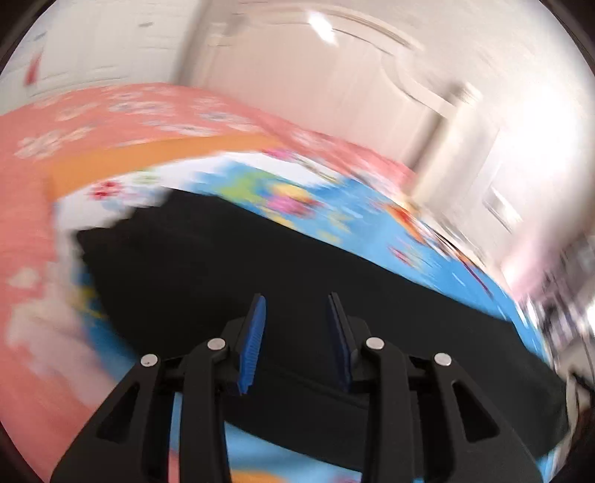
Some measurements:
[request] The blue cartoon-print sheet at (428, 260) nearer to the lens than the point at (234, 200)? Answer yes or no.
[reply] No
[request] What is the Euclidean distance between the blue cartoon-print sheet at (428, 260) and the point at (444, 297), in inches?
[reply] approx 3.6 in
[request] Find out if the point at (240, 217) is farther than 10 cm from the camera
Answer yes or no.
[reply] Yes
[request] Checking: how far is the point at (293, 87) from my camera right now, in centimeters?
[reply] About 85.6 cm from the camera.
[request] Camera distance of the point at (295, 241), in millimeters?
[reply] The point at (295, 241) sits about 269 mm away.
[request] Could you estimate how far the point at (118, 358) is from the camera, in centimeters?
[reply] I'd estimate 11.1 cm.
